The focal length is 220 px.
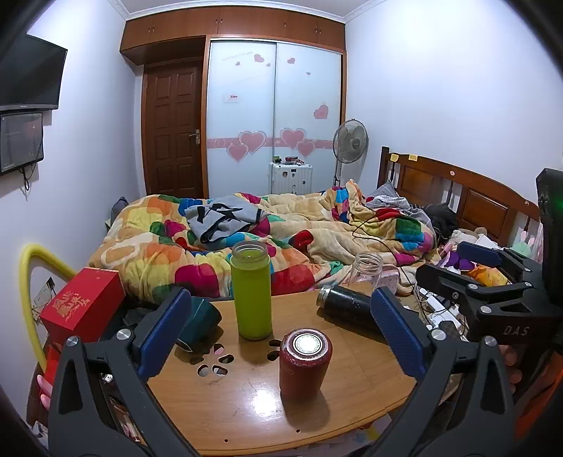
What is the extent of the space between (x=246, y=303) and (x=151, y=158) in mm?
2806

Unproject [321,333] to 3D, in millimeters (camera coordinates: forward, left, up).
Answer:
(228, -45, -123)

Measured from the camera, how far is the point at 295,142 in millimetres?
2195

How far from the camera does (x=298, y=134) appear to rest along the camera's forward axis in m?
2.168

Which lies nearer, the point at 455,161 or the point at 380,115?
the point at 455,161

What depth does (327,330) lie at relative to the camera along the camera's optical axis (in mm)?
383

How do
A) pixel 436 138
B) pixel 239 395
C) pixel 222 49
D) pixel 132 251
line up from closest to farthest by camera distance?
pixel 239 395 → pixel 132 251 → pixel 436 138 → pixel 222 49

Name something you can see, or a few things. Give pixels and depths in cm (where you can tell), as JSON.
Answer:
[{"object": "frosted sliding wardrobe door", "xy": [232, 97], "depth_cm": 186.1}, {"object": "bench", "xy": [246, 404], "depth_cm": 23.5}, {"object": "red rectangular cardboard box", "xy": [82, 304]}]

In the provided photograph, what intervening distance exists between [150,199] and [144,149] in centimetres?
184.5

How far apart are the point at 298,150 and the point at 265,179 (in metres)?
0.477

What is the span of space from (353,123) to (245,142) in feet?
3.569

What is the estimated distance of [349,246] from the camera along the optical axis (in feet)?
2.656

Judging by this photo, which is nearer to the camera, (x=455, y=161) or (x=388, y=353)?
(x=388, y=353)

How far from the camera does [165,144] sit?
7.680 ft

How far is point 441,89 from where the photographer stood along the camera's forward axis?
0.936 m

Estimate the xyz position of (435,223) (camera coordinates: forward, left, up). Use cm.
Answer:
(93.5, -81.0, 2.1)

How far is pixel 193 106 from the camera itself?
2.247 m

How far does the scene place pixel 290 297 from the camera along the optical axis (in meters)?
0.480
